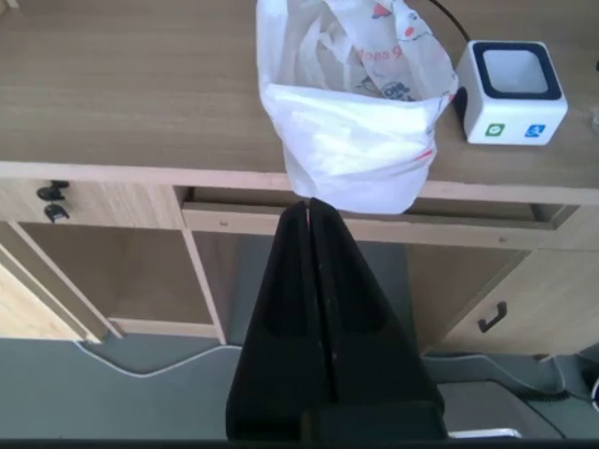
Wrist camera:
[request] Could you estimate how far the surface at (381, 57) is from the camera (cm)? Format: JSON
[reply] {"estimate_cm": 56}
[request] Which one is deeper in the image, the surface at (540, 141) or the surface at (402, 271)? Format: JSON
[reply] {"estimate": "surface at (402, 271)"}
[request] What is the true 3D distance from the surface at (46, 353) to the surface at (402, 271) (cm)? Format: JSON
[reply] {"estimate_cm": 97}
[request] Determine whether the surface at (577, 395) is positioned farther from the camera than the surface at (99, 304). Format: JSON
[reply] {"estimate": true}
